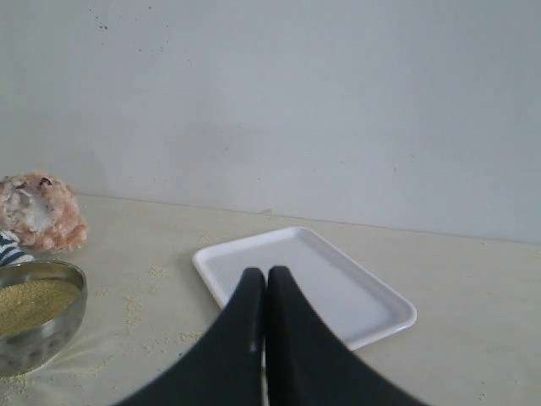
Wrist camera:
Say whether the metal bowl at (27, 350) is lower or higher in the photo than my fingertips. lower
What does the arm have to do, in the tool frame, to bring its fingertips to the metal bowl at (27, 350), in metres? 0.208 metres to the left, 0.192 metres down and 0.195 metres forward
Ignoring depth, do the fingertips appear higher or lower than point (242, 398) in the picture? higher
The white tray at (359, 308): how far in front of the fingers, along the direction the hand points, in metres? 0.303 metres
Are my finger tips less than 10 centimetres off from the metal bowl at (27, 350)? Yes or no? no
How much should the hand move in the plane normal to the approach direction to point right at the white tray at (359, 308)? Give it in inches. 4.3 inches to the right and 9.1 inches down
